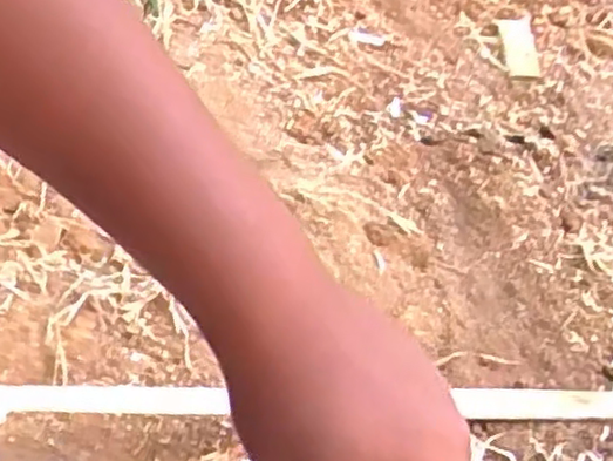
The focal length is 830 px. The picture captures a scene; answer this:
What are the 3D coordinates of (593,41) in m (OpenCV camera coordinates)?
(0.368, -0.242, 1.062)

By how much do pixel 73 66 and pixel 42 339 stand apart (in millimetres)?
389

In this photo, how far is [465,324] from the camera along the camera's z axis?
685 millimetres

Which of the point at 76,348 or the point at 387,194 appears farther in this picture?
the point at 387,194

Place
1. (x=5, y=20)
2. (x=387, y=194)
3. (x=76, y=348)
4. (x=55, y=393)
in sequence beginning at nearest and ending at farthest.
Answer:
(x=5, y=20) → (x=55, y=393) → (x=76, y=348) → (x=387, y=194)

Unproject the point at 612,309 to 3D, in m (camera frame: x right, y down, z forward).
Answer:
(0.265, 0.068, 0.720)

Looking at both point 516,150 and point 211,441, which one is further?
point 516,150

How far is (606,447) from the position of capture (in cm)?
60.7

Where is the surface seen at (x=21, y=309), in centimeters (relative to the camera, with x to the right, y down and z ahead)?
(-21.4, 5.9, 62.7)

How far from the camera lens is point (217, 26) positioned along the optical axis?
82.0cm

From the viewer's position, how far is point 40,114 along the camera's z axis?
0.28 meters

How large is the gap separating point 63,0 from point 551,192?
2.056ft

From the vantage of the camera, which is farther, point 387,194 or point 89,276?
point 387,194

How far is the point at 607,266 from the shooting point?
75.8 centimetres

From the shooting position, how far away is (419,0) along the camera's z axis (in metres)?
1.03

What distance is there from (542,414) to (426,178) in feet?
0.86

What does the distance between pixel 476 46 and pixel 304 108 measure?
318 millimetres

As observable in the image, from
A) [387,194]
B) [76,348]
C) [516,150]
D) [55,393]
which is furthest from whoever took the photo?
[516,150]

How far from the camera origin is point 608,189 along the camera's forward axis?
2.783 feet

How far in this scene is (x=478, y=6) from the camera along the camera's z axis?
1056 mm

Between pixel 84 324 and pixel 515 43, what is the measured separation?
652 millimetres

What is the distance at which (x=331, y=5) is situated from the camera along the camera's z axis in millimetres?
933

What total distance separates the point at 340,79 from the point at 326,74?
0.051ft
